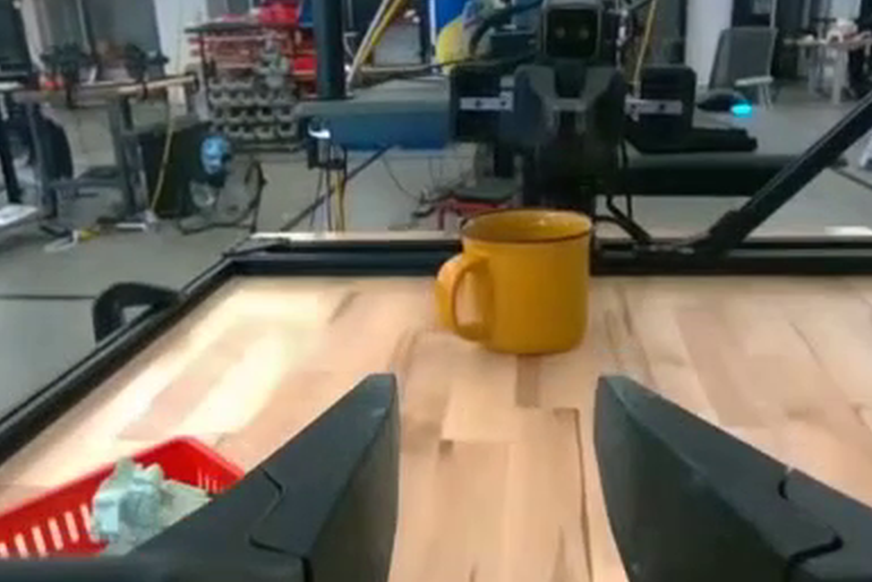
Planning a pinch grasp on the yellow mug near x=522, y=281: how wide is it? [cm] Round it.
12 cm
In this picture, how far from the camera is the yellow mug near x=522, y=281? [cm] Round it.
57 cm
